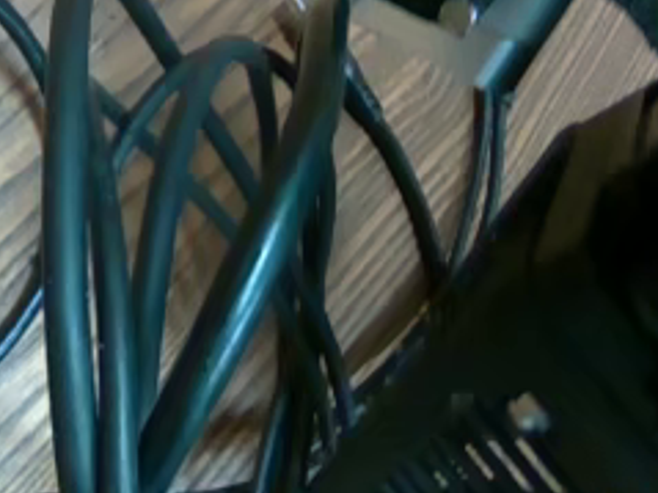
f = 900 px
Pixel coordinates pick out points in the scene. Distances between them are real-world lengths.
distance pixel 139,191 to pixel 4,111 ... 0.04m.
lens-to-pixel 139,191 distance ... 0.22m.
distance camera to pixel 356,61 ... 0.27m.
